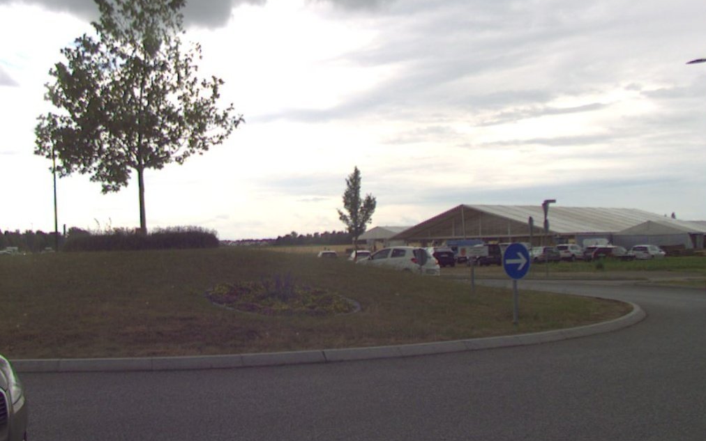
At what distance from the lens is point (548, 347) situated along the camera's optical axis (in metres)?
9.74

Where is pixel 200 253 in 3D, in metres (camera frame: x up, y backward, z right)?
(-0.75, -16.10, -3.59)

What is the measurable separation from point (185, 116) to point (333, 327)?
12482 millimetres

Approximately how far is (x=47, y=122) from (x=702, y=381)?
1707cm

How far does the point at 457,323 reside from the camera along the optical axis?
37.9 feet

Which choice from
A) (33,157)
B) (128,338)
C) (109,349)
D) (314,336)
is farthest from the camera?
(33,157)

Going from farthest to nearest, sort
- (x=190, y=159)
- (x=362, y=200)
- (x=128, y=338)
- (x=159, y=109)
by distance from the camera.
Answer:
1. (x=362, y=200)
2. (x=190, y=159)
3. (x=159, y=109)
4. (x=128, y=338)

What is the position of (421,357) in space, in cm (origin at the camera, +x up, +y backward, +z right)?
(-159, -849, 78)

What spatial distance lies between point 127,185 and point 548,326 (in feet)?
35.1

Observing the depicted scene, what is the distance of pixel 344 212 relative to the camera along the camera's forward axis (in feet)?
127

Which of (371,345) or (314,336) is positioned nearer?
(371,345)

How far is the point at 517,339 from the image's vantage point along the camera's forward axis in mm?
9670

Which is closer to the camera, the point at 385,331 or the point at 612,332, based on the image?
the point at 385,331

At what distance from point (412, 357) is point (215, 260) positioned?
24.4 ft

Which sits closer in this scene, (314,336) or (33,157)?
(314,336)

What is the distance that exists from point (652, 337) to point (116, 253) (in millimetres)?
10884

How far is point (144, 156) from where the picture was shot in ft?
60.2

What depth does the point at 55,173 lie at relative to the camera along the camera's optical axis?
18.1m

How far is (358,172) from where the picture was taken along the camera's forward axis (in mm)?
39319

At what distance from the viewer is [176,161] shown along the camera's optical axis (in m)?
19.3

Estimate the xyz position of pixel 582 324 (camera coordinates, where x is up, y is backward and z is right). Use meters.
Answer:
(-1.65, -12.17, 3.65)

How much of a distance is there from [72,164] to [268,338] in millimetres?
11589

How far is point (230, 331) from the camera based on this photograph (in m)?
9.56
